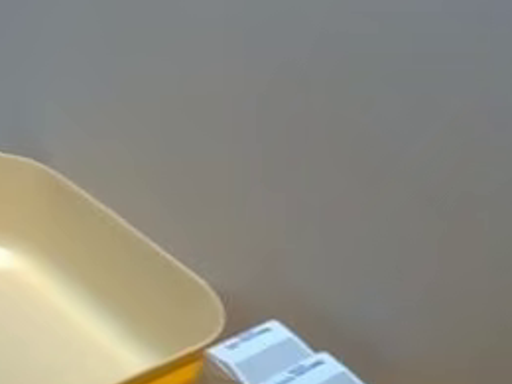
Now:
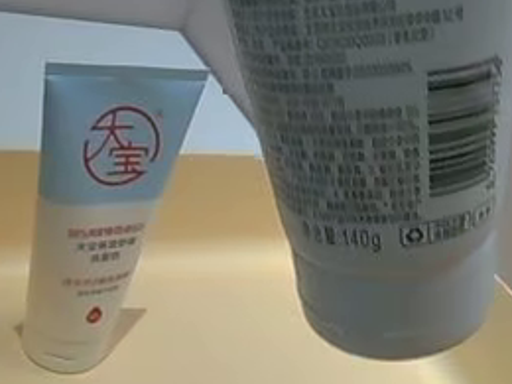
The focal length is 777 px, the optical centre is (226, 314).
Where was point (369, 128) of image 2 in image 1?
moved
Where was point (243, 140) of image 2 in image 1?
out of view
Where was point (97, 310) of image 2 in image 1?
out of view
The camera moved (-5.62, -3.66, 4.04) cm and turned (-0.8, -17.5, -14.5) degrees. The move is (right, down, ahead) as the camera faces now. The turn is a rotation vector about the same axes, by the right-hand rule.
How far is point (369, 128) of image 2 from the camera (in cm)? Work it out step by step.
Same point in image 1: it moved, so can't triangulate
Depth ≈ 14.6 cm
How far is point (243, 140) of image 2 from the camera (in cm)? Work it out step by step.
Same point in image 1: out of view, so can't triangulate
Depth ≈ 69.1 cm
